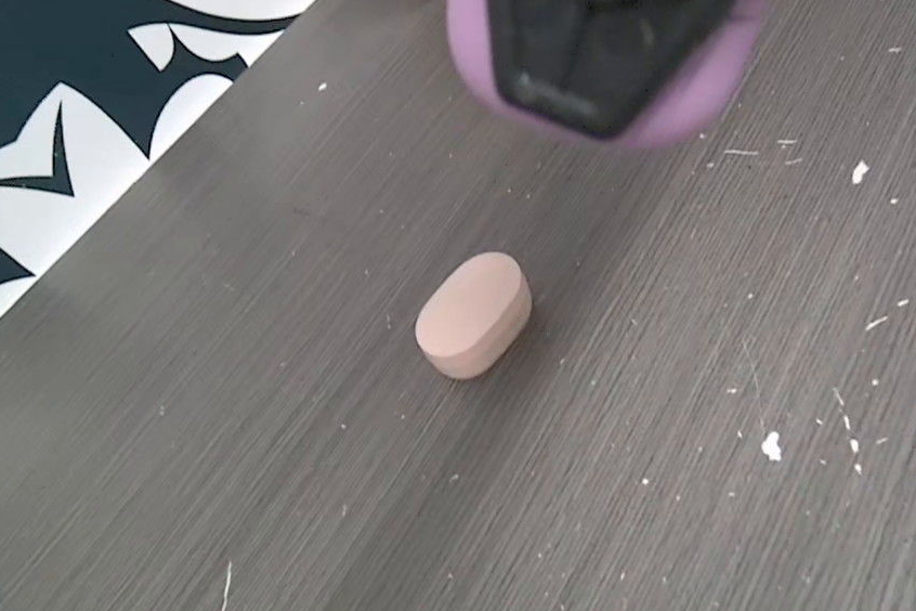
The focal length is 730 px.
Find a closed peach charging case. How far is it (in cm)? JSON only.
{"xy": [474, 312], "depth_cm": 33.8}
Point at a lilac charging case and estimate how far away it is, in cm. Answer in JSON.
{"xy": [475, 62], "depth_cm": 8.9}
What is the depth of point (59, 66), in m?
0.553
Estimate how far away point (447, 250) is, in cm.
40.2
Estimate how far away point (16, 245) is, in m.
0.560
